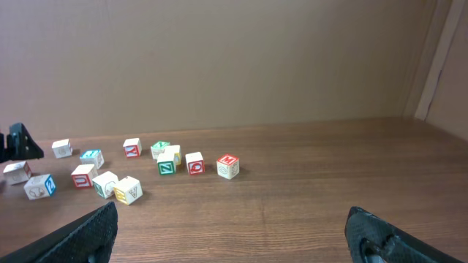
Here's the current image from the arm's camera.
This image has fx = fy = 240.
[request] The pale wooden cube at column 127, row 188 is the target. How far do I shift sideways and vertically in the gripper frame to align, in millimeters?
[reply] 165 mm left, 165 mm down
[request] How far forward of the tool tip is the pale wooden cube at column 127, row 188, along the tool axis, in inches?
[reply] 8.9 in
